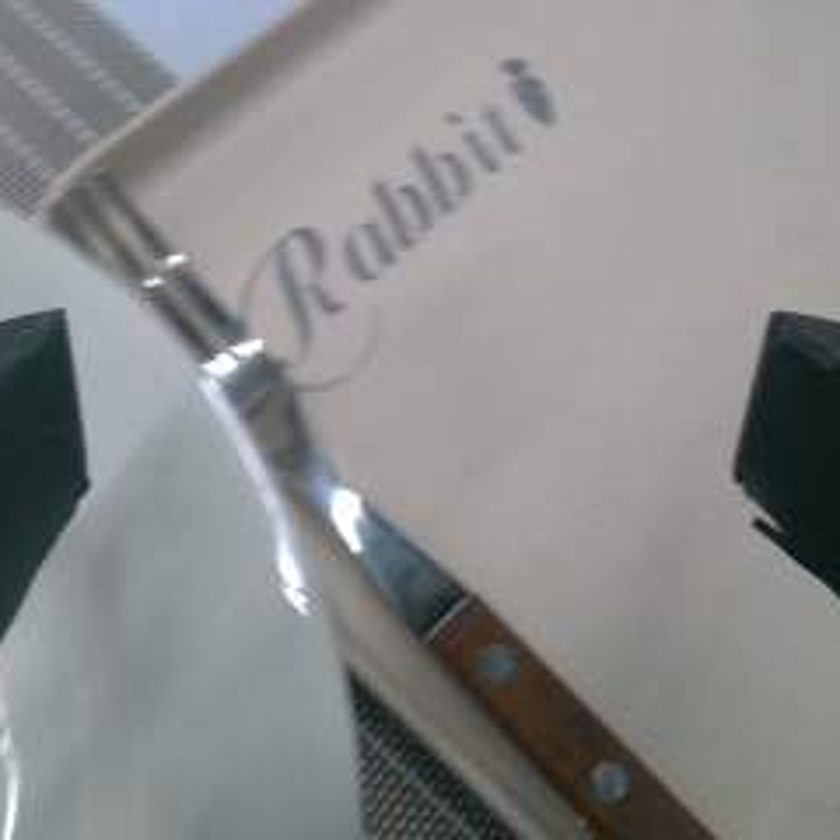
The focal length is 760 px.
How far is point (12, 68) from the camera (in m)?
0.173
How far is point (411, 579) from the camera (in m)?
0.139
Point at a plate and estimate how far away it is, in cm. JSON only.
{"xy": [155, 722], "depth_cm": 11.0}
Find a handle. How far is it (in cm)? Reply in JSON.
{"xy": [624, 789], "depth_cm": 12.7}
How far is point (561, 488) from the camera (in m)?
0.154
